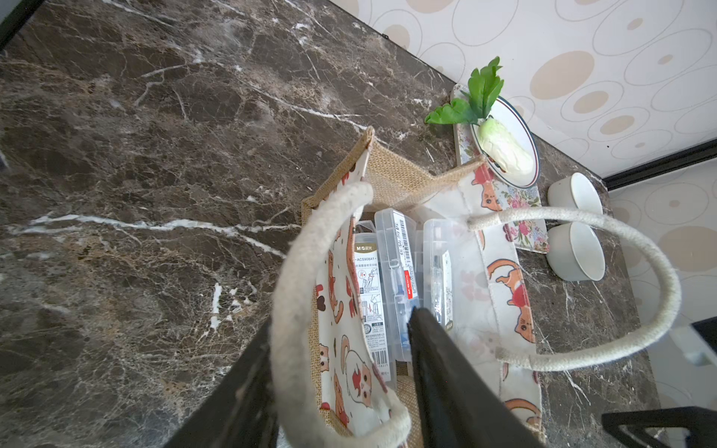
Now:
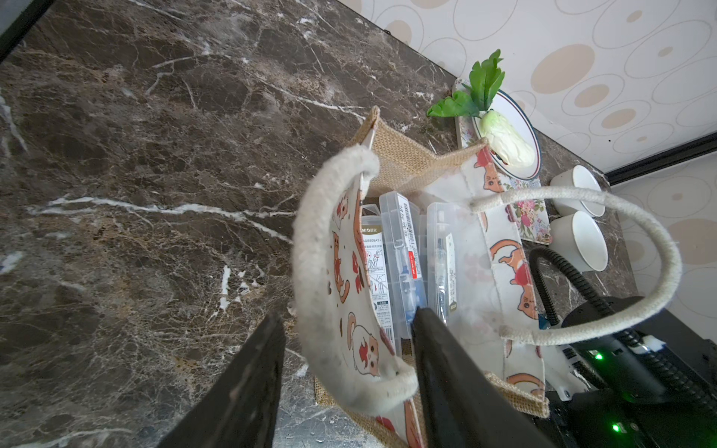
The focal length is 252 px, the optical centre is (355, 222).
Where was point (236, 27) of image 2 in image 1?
[230, 33]
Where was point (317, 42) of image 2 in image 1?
[313, 48]
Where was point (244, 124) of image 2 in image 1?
[237, 135]
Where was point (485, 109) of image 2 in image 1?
[484, 116]
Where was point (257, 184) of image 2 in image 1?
[249, 197]
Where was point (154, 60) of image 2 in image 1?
[143, 69]
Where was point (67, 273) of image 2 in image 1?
[50, 296]
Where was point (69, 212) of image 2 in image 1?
[52, 231]
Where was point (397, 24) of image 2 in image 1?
[395, 28]
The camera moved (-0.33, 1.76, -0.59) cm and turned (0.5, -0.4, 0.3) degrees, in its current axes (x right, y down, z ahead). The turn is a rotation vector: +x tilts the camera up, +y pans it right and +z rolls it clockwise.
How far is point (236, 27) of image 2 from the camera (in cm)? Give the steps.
In image 1: (230, 33)
Lens distortion: small, but non-square pixels can throw off triangulation
Depth ≈ 33.1 cm
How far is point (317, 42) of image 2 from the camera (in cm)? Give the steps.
In image 1: (313, 48)
Lens distortion: small, but non-square pixels can throw off triangulation
Depth ≈ 38.5 cm
